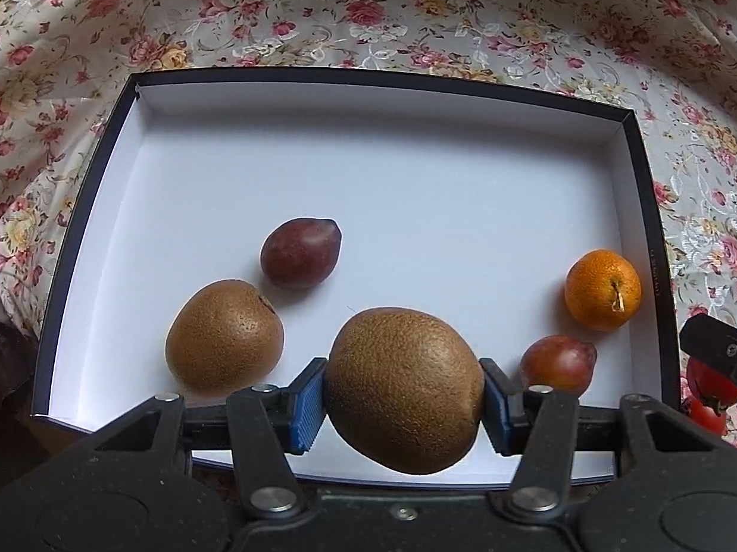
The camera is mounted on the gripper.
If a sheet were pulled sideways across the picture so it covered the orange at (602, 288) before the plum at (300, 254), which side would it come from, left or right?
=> right
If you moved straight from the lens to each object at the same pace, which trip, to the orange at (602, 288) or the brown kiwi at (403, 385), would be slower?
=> the orange
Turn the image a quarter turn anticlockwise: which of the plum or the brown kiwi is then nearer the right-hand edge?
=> the brown kiwi
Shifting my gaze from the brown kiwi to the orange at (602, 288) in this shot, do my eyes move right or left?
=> right
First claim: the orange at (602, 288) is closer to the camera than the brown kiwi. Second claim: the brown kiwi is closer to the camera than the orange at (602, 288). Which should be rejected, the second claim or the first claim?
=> the first claim
